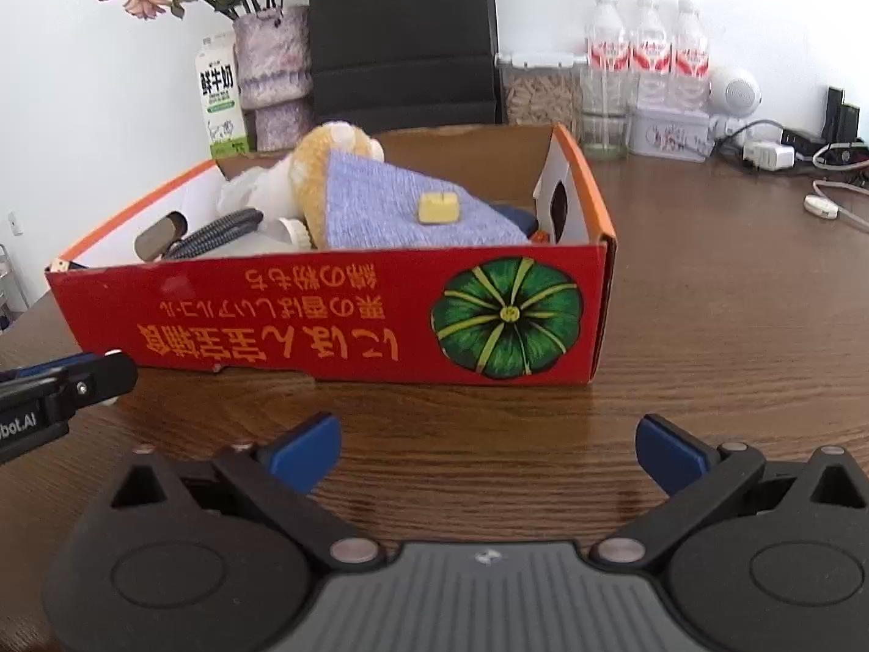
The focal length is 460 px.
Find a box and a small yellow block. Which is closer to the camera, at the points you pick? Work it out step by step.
Box: pixel (343, 320), depth ≈ 18.2 cm
Small yellow block: pixel (439, 208), depth ≈ 22.9 cm
Depths: 18.2 < 22.9
Closer: box
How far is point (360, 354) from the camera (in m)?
0.192
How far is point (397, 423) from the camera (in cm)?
18.5
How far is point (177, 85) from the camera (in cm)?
64.1
